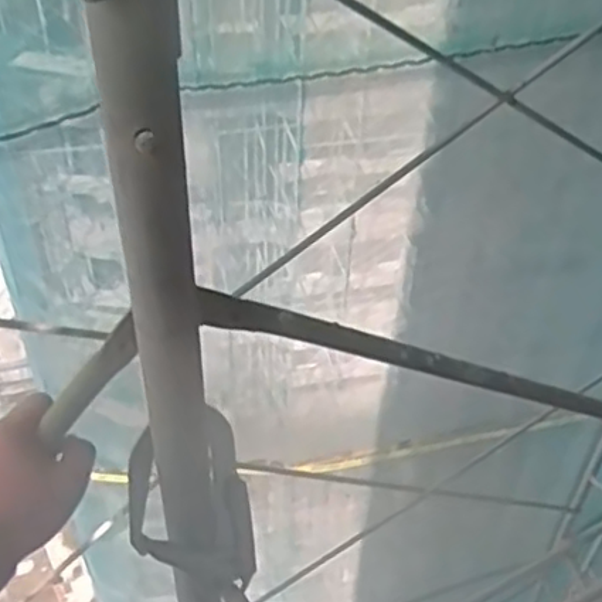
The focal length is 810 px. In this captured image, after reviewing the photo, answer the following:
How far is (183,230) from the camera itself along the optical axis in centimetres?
50.2

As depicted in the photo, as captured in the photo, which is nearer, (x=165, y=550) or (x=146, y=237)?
(x=146, y=237)

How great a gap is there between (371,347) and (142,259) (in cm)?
26.7

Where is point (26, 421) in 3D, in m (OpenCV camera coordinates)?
(-0.206, 0.090, 0.613)

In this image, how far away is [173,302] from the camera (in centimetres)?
55.2

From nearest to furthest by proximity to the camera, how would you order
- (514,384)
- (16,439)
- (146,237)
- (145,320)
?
(146,237), (145,320), (16,439), (514,384)

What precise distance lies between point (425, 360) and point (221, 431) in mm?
204

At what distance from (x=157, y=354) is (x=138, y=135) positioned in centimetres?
20.4

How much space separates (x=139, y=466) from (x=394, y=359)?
23.5 cm

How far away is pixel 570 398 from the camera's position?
885 millimetres

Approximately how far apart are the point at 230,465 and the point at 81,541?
1.961m

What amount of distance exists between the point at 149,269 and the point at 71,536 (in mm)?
2162

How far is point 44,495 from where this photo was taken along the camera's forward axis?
0.597m

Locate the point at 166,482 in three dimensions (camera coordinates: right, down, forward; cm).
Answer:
(-11.1, 14.9, 67.1)

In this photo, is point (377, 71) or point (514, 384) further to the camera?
point (377, 71)

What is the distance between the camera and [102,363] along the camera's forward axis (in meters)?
0.592

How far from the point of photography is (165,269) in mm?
521

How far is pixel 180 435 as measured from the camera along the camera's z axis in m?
0.647

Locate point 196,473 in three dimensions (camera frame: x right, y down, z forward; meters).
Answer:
(-0.086, 0.142, 0.670)

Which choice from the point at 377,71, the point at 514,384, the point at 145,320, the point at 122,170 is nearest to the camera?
the point at 122,170

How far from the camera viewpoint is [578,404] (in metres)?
0.870

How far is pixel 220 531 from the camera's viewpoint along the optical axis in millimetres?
698

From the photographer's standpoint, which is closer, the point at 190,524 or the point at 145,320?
the point at 145,320
